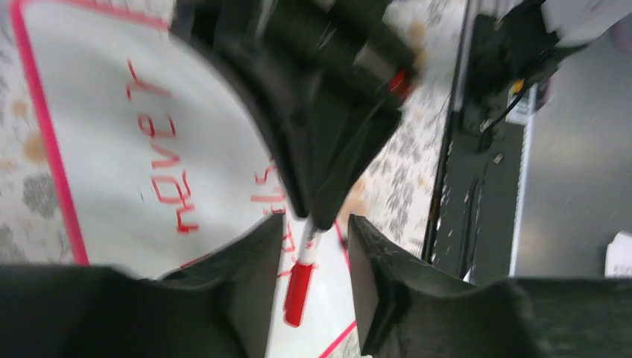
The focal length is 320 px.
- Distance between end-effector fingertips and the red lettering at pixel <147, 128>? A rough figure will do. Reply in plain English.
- From the fingertips, the distance to the red lettering at pixel <147, 128> comes to 17 centimeters.
